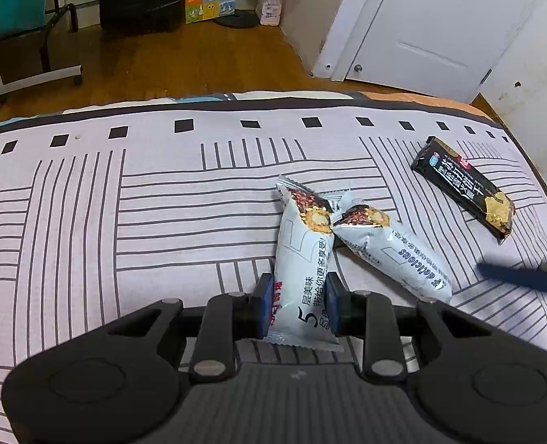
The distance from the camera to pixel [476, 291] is 8 inches.
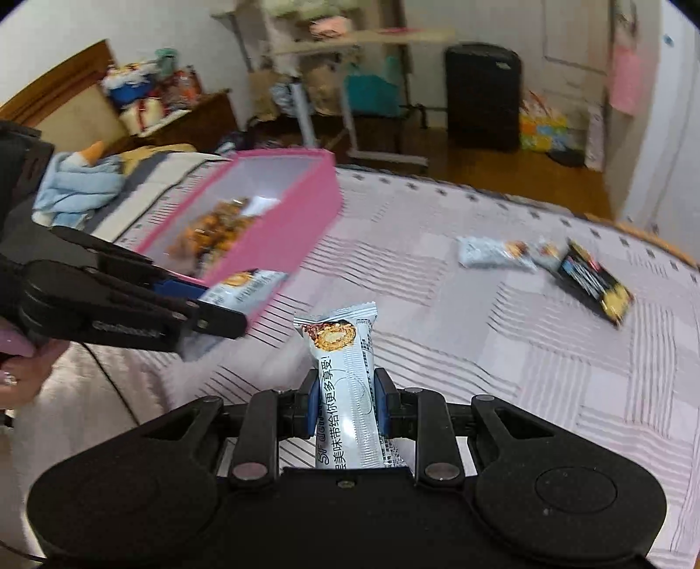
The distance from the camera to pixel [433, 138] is 63 inches.
